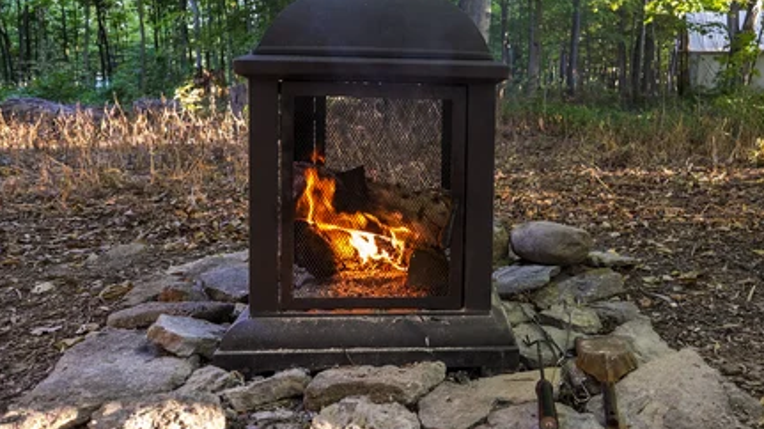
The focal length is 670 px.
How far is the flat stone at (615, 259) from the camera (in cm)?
339.6
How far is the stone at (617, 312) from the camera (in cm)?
280.7
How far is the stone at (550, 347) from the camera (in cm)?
242.2
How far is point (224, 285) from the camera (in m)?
2.87
